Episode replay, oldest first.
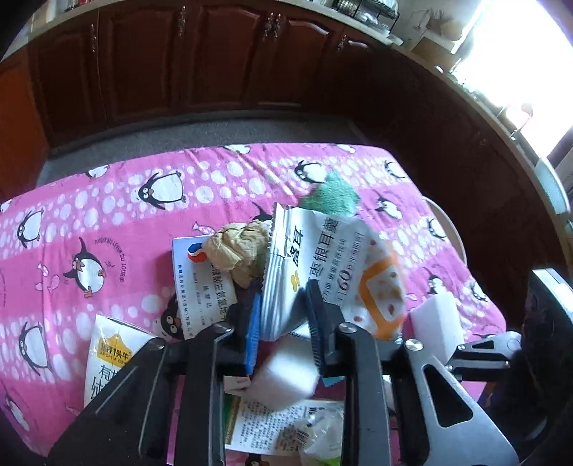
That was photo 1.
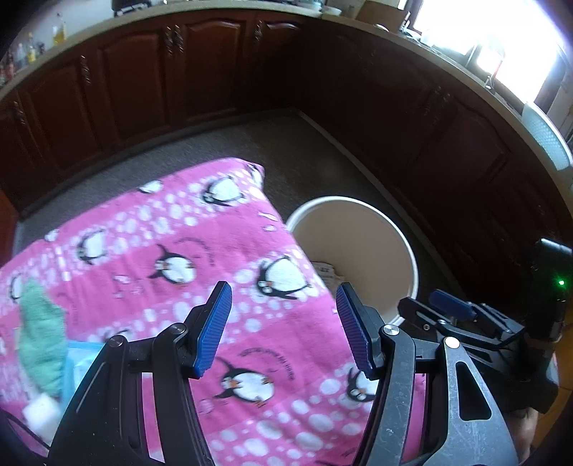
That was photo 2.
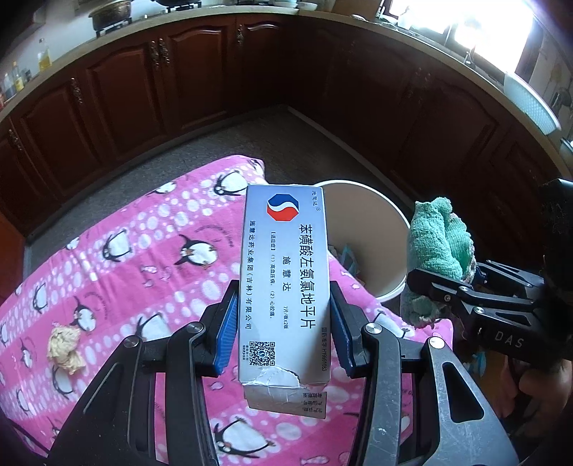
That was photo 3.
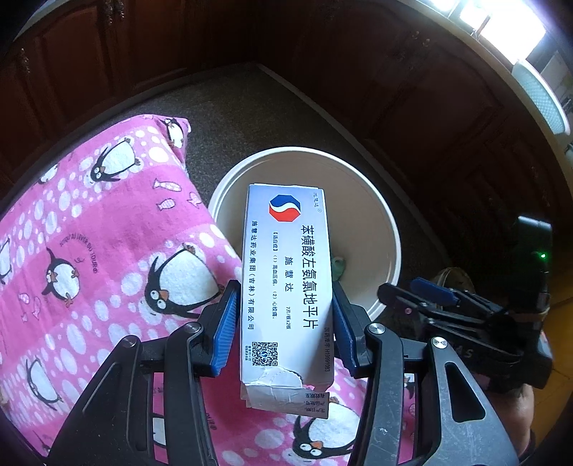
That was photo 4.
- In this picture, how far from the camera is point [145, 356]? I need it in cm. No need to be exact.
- Along the camera's viewing axis, point [145, 356] is 6 cm out.
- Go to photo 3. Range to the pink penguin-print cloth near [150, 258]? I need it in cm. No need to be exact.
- The pink penguin-print cloth near [150, 258] appears at a camera distance of 24 cm.
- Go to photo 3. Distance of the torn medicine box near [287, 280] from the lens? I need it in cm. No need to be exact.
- The distance from the camera to the torn medicine box near [287, 280] is 11 cm.
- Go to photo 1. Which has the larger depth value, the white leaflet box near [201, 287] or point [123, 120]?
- Comparing point [123, 120] and the white leaflet box near [201, 287], the more distant object is point [123, 120].
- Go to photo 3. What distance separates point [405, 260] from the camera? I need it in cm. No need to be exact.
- In camera coordinates, point [405, 260] has a depth of 40 cm.
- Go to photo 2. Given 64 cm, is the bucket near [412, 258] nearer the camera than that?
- Yes
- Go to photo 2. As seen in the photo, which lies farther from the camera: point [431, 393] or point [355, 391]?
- Ranking point [431, 393] and point [355, 391] by depth, the farther comes out as point [355, 391].
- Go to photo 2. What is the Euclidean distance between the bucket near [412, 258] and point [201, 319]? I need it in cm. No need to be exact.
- Measured in 3D, the distance from the bucket near [412, 258] to point [201, 319] is 41 cm.
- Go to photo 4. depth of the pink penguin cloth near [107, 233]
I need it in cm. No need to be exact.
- The distance from the camera to the pink penguin cloth near [107, 233] is 13 cm.
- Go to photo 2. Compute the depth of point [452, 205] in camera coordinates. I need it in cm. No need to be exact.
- Point [452, 205] sits 75 cm from the camera.
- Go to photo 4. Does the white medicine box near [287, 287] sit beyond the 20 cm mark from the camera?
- No
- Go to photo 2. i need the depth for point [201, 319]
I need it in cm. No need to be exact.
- Point [201, 319] is at a depth of 8 cm.
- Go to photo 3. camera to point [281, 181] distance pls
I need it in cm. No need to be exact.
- Relative to the camera, point [281, 181] sits at a depth of 107 cm.
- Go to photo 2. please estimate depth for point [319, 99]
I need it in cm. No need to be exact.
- Point [319, 99] sits 116 cm from the camera.
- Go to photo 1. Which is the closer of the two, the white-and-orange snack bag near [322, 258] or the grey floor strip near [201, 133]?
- Of the white-and-orange snack bag near [322, 258] and the grey floor strip near [201, 133], the shallower in depth is the white-and-orange snack bag.
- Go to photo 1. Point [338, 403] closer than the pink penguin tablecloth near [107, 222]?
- Yes
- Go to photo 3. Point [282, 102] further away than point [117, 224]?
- Yes
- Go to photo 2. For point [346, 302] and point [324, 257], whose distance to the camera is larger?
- Seen from the camera, of point [346, 302] and point [324, 257] the further one is point [324, 257].
